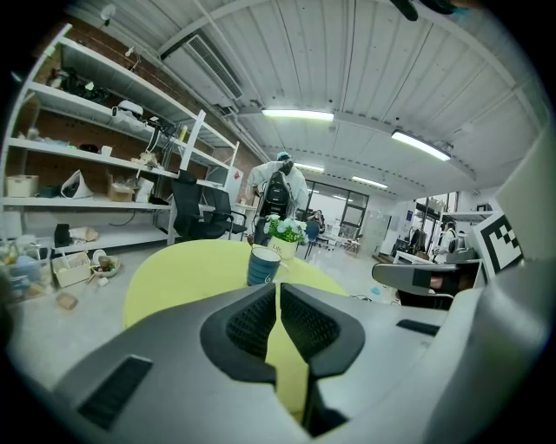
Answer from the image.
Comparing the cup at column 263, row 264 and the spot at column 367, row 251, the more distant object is the spot at column 367, row 251.
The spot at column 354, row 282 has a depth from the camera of 7.8 feet.
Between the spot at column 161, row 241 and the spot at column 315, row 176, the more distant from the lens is the spot at column 315, row 176.
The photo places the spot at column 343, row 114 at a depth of 6.3 feet.
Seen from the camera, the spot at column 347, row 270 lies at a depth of 9.8 feet.
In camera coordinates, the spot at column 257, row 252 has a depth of 1.1 feet.
